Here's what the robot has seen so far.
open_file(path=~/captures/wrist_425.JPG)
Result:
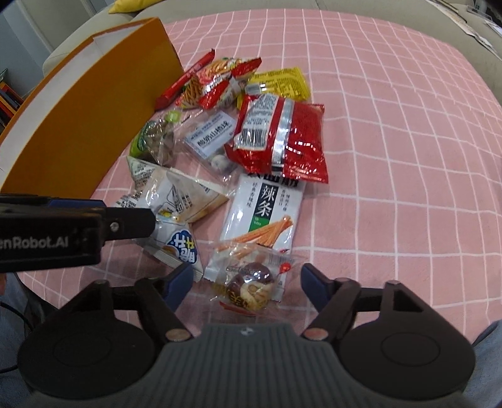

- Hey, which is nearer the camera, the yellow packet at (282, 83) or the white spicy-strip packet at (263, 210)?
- the white spicy-strip packet
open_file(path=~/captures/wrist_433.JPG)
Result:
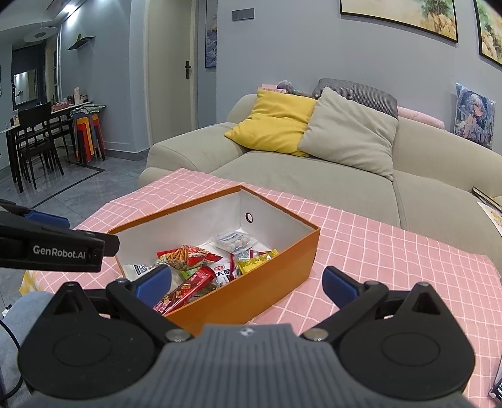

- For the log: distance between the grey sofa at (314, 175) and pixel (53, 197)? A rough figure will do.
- about 209 centimeters
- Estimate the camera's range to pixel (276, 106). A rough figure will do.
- about 112 centimeters
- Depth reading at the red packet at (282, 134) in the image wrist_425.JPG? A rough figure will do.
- about 18 centimeters
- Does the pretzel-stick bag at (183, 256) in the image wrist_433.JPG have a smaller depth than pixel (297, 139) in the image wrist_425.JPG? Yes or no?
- no
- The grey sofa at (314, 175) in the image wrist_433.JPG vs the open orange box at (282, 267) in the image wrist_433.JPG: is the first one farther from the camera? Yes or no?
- yes
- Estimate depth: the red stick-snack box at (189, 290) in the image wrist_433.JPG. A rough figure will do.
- about 32 centimeters
